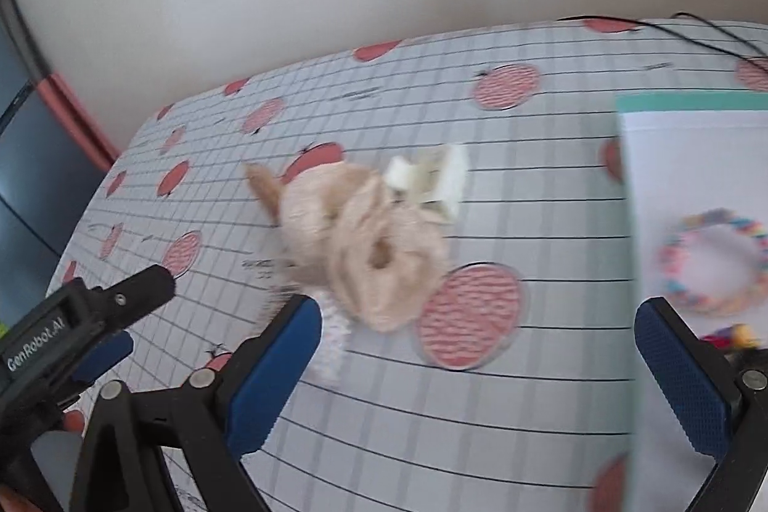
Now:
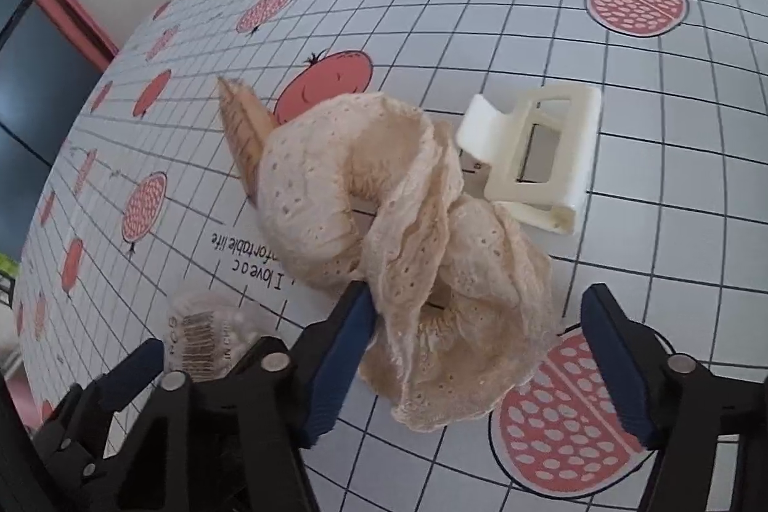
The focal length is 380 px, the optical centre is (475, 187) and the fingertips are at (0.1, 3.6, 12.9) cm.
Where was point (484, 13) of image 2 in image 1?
[410, 111]
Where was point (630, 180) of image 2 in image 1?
[490, 192]
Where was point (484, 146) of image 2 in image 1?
[401, 182]
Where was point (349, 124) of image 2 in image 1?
[332, 174]
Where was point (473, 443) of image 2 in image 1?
[405, 343]
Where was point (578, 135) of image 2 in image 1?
[445, 165]
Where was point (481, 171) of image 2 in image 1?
[402, 196]
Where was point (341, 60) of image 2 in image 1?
[322, 149]
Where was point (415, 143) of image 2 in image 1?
[364, 180]
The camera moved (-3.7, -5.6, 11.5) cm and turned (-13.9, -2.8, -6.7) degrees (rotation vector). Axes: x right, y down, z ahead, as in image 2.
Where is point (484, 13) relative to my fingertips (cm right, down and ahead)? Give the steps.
Same point in image 1: (410, 111)
Lens distortion: too large to triangulate
Estimated depth ≈ 21.1 cm
Right of the camera ≈ 0.6 cm
Down from the camera ≈ -10.4 cm
Offset = (right, down, depth) − fingertips = (0.6, -10.4, 21.1) − (0.1, 3.6, 12.9) = (0.5, -14.0, 8.2) cm
Would the fingertips close on that exact spot? no
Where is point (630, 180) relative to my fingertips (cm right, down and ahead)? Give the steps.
Same point in image 1: (490, 192)
Lens distortion: too large to triangulate
Estimated depth ≈ 14.5 cm
Right of the camera ≈ 6.3 cm
Down from the camera ≈ -0.3 cm
Offset = (right, down, depth) − fingertips = (6.3, -0.3, 14.5) − (0.1, 3.6, 12.9) = (6.2, -3.9, 1.6) cm
Would the fingertips close on that exact spot? no
